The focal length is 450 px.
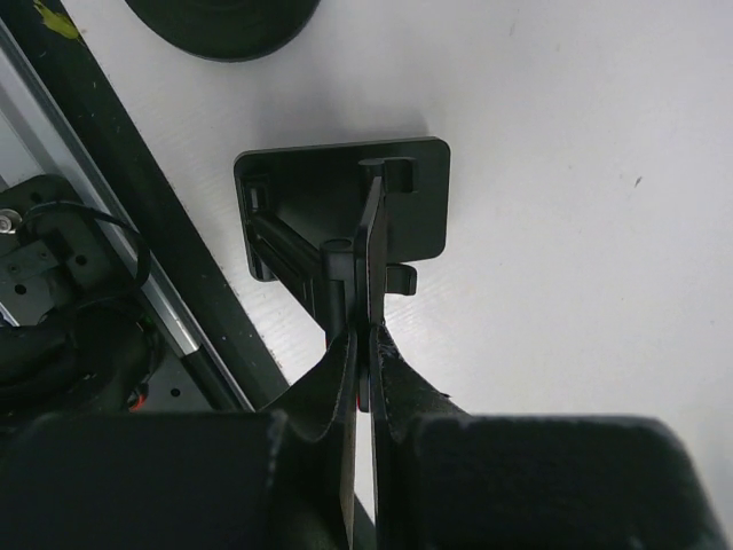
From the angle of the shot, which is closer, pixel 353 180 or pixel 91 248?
pixel 353 180

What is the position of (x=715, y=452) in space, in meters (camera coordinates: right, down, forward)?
(0.285, 0.140, 0.366)

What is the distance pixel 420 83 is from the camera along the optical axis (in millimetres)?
259

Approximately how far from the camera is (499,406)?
33.1 cm

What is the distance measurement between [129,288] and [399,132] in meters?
0.188

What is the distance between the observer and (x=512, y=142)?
27.5cm

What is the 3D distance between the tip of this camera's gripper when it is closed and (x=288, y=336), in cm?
15.8

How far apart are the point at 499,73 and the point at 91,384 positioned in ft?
0.854

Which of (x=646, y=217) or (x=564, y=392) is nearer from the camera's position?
(x=646, y=217)

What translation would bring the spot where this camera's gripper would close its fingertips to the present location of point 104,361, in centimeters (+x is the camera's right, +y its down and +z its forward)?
(-10.9, 1.6, 3.7)

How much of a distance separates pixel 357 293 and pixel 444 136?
0.164m

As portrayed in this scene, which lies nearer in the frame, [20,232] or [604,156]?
[20,232]

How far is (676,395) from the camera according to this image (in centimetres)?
34.5

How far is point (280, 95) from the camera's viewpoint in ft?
0.832

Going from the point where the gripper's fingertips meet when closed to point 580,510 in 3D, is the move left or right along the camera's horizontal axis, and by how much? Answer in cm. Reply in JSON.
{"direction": "right", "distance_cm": 1.6}

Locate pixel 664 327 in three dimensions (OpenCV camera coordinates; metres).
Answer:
(0.216, 0.033, 0.325)

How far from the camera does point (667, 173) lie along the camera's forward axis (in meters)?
0.290

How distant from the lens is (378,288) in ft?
0.542

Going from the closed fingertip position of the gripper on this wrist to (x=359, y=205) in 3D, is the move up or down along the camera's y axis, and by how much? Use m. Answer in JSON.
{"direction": "up", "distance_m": 0.059}

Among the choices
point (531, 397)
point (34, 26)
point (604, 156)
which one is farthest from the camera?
point (531, 397)

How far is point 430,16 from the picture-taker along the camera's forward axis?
24.9 cm

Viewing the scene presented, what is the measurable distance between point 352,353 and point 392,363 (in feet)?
0.041

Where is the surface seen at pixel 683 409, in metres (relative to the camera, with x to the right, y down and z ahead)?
(0.247, 0.100, 0.350)

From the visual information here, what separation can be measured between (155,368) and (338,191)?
0.164 m

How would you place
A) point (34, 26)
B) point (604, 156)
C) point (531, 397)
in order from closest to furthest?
point (34, 26), point (604, 156), point (531, 397)

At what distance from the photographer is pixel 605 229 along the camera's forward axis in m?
0.298

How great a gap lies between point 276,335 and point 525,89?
0.711ft
